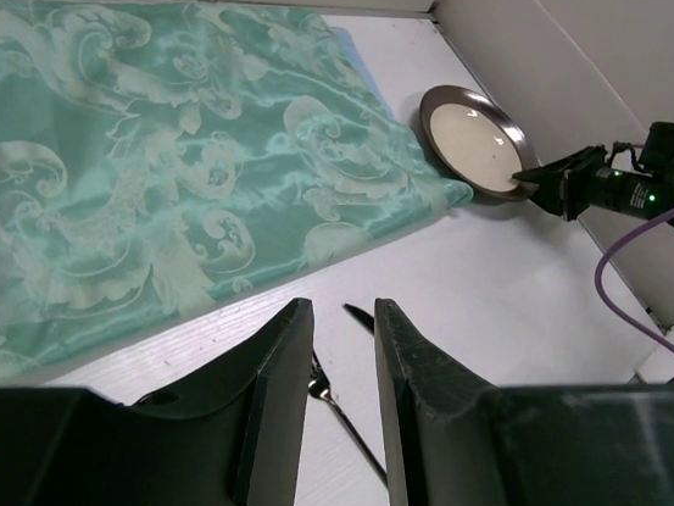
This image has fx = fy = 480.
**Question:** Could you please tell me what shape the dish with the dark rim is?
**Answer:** Round

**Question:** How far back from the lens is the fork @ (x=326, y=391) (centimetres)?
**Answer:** 44.2 centimeters

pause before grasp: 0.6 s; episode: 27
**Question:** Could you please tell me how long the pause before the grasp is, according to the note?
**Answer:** 0.6 s

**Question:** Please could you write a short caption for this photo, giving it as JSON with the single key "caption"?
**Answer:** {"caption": "Green patterned cloth, dish and cutlery on a white table with robot grippers"}

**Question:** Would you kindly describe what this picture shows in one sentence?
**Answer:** A wrist or gripper camera looks down on a white surface with a green patterned cloth, dark-handled cutlery and a dark-rimmed dish, next to which is a black robotic gripper with a purple cable nearby.

